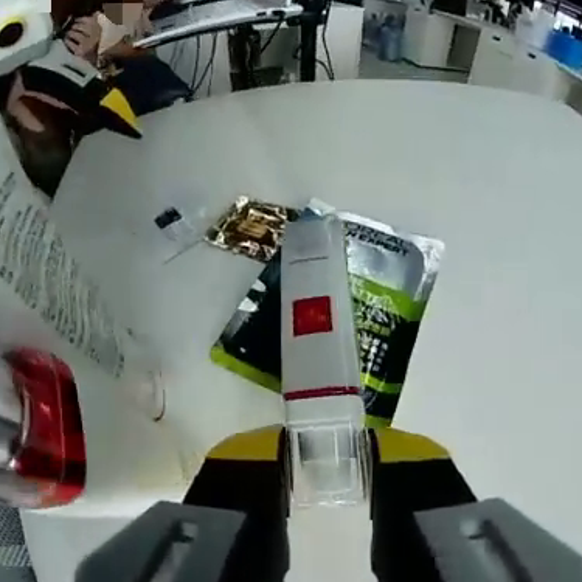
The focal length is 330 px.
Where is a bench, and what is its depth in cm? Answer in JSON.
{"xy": [568, 314], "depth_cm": 22.3}
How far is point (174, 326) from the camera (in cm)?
19.9
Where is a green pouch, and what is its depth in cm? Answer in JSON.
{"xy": [384, 318], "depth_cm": 20.9}
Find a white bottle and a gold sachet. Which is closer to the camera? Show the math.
White bottle: at (317, 362), depth ≈ 11.0 cm
Gold sachet: at (249, 225), depth ≈ 25.6 cm
Compare the depths: 11.0 < 25.6
Answer: white bottle
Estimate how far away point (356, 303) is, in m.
0.21
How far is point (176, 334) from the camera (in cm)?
19.6
